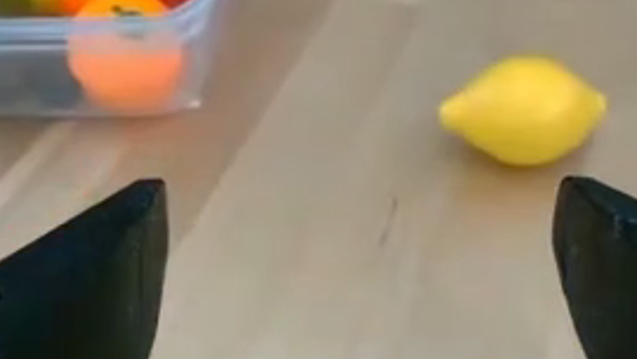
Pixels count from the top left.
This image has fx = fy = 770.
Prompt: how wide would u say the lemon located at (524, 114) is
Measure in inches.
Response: about 2 inches

